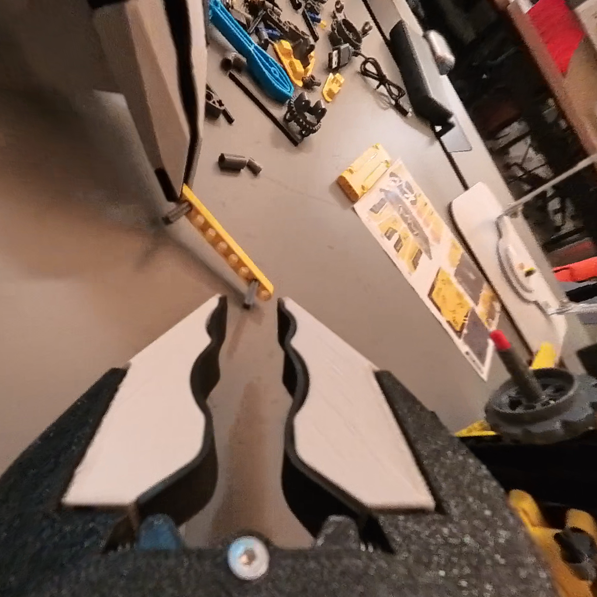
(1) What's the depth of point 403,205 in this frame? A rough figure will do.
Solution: 35 cm.
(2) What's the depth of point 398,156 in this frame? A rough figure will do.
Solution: 39 cm.
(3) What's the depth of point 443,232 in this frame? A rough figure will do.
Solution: 39 cm.
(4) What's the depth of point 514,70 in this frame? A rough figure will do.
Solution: 150 cm.
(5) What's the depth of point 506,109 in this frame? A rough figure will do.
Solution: 366 cm.
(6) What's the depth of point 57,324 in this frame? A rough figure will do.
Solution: 12 cm.
